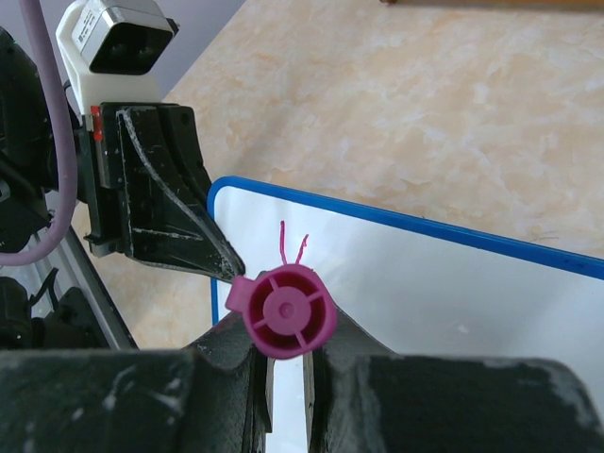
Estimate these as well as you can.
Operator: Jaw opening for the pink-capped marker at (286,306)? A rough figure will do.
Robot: ~2cm
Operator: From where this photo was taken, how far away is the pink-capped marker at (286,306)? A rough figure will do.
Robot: ~7cm
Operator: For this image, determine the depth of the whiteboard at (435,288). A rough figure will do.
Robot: ~16cm
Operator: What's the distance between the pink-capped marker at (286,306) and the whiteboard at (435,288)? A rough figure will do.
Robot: ~11cm
